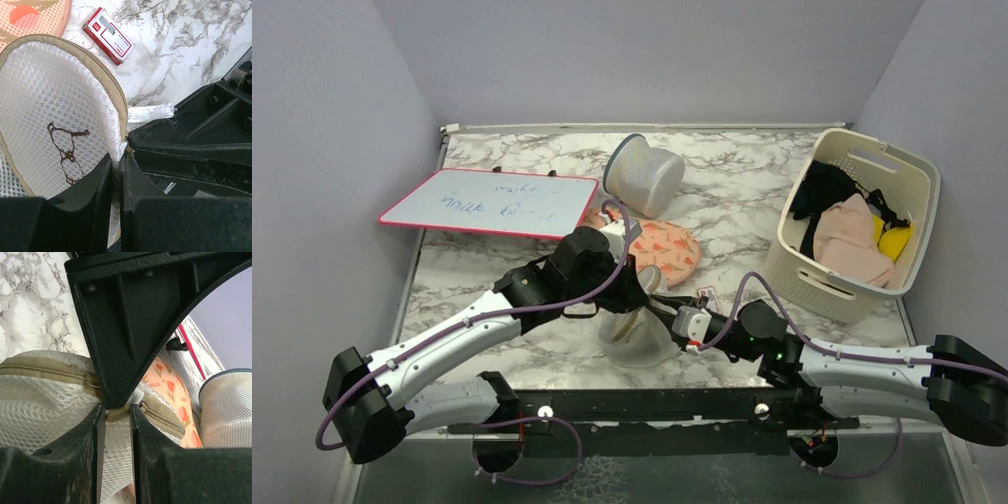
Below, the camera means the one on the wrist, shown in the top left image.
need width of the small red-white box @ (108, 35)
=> 3.9 centimetres
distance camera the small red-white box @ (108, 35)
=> 31.2 centimetres
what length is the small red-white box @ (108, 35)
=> 7.1 centimetres
